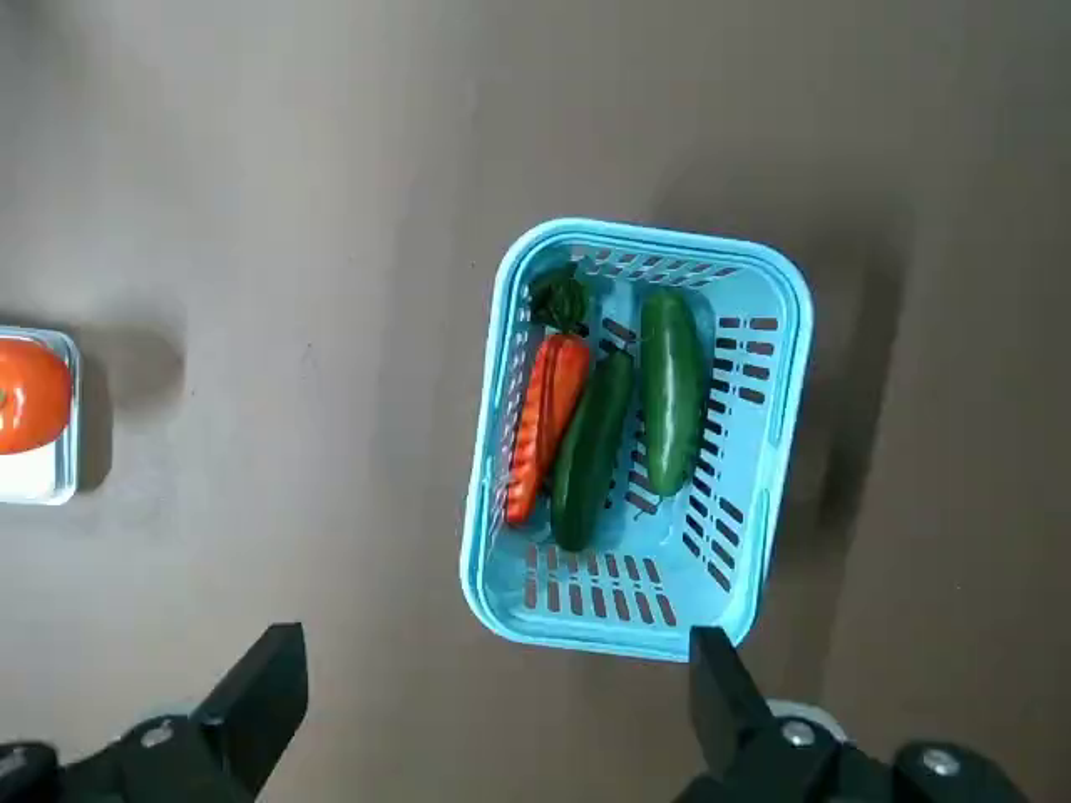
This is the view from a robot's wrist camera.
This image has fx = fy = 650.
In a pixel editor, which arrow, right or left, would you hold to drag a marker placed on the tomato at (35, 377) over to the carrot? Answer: right
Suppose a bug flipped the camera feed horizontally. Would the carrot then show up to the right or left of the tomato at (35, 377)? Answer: left
